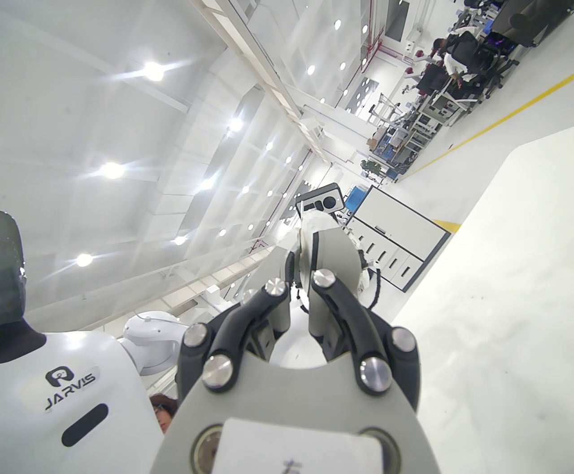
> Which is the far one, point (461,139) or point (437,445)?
Point (461,139) is deeper.
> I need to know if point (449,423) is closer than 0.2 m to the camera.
nope
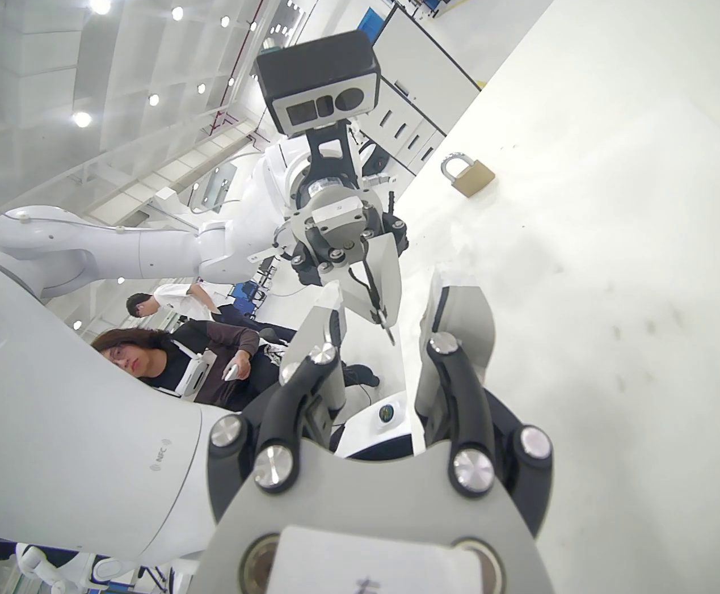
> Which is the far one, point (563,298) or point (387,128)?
Point (387,128) is deeper.
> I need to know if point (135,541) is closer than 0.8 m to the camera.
yep
